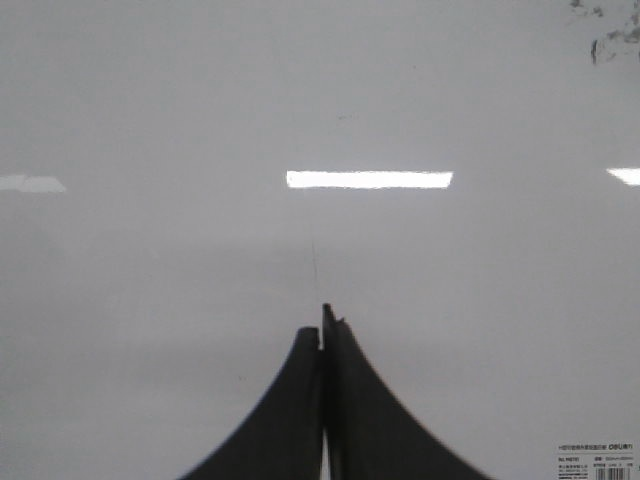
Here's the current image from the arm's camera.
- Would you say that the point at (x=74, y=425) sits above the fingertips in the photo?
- No.
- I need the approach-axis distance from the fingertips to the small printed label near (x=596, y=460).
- Approximately 4.9 in.
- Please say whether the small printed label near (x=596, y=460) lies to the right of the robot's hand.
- Yes.
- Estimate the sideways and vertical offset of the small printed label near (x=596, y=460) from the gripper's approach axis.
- 6.2 in to the right / 6.1 in down.
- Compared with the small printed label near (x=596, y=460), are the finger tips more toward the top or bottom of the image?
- Top.
